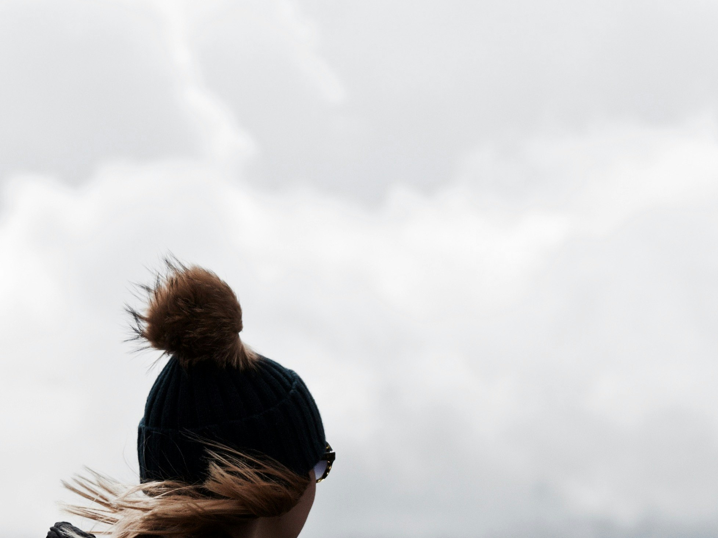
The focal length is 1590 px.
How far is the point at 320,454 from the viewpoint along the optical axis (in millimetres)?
3944

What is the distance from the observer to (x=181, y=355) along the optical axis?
12.6 feet

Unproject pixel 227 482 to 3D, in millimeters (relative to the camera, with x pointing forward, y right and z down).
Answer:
(3695, -302, 495)

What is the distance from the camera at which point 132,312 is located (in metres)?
3.96

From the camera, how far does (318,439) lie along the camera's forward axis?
393 centimetres

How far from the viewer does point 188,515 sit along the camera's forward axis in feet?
12.1

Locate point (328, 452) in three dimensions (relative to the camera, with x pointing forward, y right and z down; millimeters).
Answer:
(3979, -76, 460)

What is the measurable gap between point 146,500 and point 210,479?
6.3 inches

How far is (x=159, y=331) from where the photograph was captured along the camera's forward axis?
3845 millimetres

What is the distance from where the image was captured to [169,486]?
12.4 feet

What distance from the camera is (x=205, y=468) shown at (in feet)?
12.5

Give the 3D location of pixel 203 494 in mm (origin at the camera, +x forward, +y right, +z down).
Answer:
(3757, -364, 531)

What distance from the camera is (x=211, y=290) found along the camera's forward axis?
3837mm
